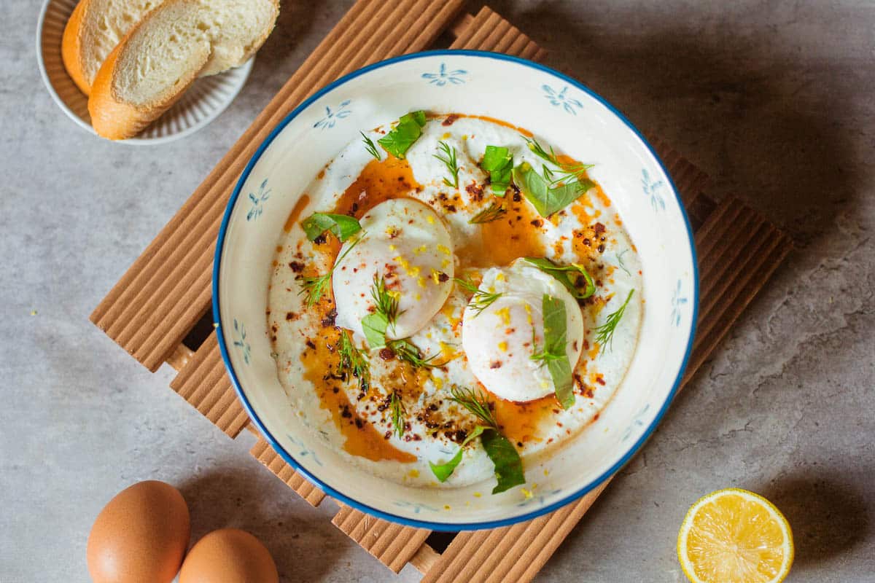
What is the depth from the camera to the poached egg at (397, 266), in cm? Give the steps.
Edge pixels: (393, 198), (393, 340)
Physical size across the view ≈ 6.2 cm
Apparent size = 340 − 198 = 142 px
Focal length ≈ 1430 px
Depth = focal length × physical size / apparent size = 1430 × 6.2 / 142 = 62.4 cm
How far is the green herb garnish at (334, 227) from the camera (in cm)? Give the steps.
Edge pixels: (301, 226), (361, 228)
Physical size across the view ≈ 2.7 cm
Apparent size = √((361 − 301)² + (228 − 226)²) = 60 px
Depth = focal length × physical size / apparent size = 1430 × 2.7 / 60 = 64.4 cm
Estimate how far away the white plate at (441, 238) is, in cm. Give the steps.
Edge pixels: (212, 289), (697, 289)
Physical size across the view ≈ 21.0 cm
Apparent size = 697 − 212 = 485 px
Depth = focal length × physical size / apparent size = 1430 × 21.0 / 485 = 61.9 cm
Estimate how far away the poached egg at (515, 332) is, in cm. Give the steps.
Edge pixels: (521, 258), (521, 402)
Physical size across the view ≈ 6.3 cm
Apparent size = 402 − 258 = 144 px
Depth = focal length × physical size / apparent size = 1430 × 6.3 / 144 = 62.6 cm
